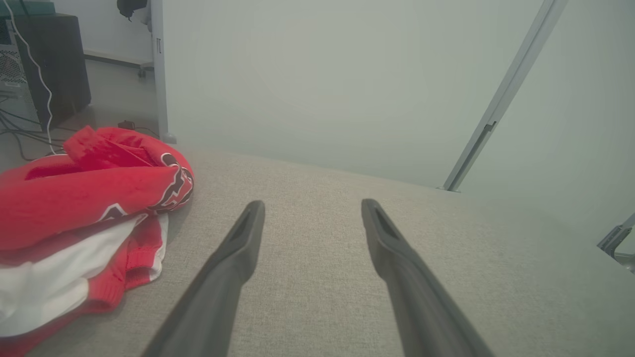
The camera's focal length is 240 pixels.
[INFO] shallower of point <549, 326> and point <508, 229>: point <549, 326>
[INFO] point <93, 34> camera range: 2.16 m
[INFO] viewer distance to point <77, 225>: 0.16 m
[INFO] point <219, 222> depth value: 0.29 m
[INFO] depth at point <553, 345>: 0.25 m
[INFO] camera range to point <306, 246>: 0.29 m
